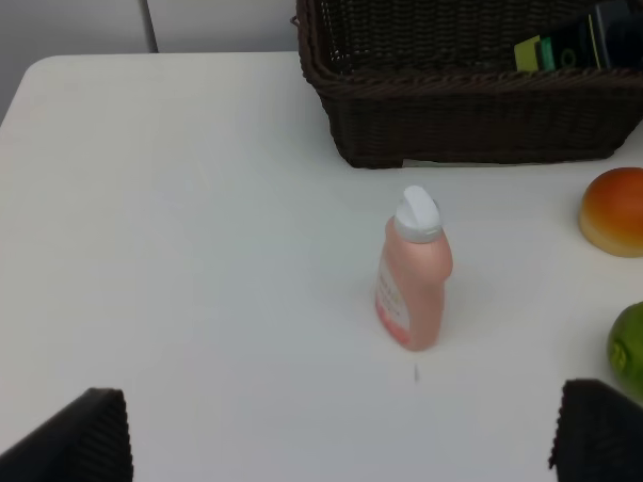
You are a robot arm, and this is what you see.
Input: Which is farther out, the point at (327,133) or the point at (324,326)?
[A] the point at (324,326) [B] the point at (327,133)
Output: B
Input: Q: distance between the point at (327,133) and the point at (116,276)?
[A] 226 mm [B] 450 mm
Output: A
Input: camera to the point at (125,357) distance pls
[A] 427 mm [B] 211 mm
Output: A
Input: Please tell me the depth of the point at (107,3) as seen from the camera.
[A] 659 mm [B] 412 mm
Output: A
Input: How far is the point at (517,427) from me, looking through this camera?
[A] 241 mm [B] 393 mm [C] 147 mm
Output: B
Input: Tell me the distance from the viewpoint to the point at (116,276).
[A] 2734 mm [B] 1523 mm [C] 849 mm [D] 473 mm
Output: D
